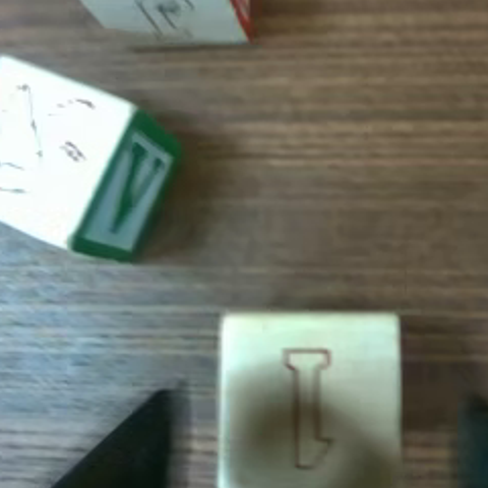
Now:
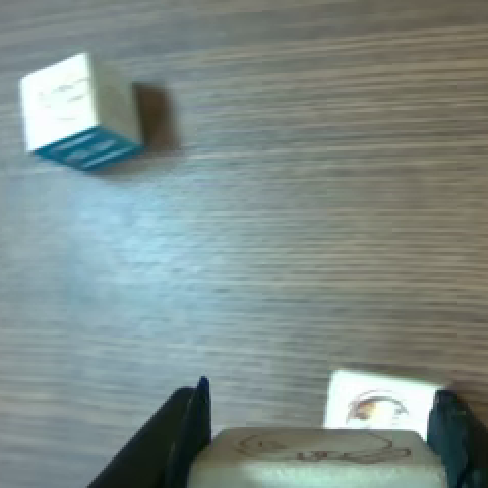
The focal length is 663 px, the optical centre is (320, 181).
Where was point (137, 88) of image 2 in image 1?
out of view
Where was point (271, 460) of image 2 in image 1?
moved
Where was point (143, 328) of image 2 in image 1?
out of view
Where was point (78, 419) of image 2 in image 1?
out of view
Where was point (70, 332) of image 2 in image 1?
out of view
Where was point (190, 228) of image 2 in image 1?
out of view
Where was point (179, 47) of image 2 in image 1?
out of view
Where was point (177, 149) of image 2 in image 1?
out of view
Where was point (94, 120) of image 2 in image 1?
out of view
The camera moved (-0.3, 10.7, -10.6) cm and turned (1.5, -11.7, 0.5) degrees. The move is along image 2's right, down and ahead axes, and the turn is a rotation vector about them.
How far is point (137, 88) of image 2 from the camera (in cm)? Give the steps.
Same point in image 1: out of view, so can't triangulate
Depth ≈ 26.5 cm
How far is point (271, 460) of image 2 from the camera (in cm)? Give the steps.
Same point in image 1: it moved, so can't triangulate
Depth ≈ 7.7 cm
